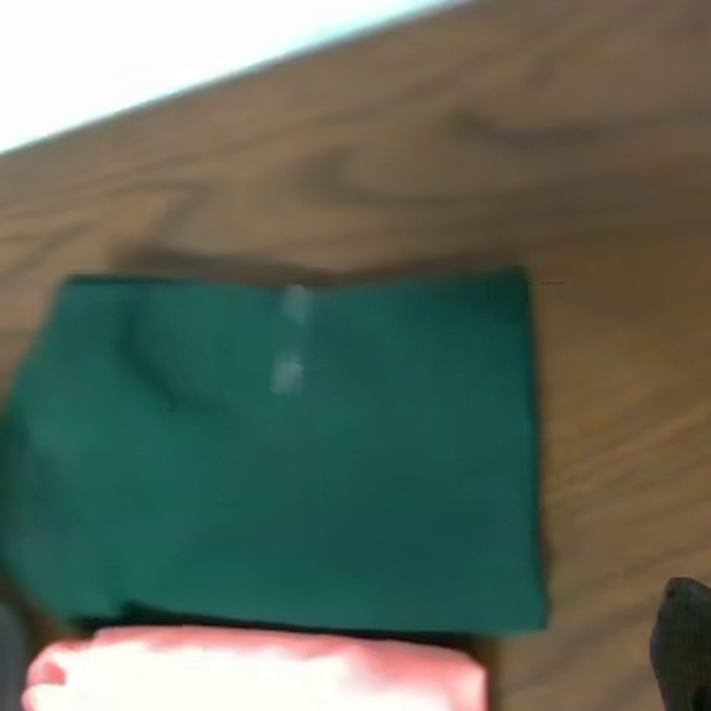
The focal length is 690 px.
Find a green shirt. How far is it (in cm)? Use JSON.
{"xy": [274, 444], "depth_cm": 30.4}
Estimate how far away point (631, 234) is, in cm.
30.4
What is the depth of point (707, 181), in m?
0.30
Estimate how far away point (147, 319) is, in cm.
32.4
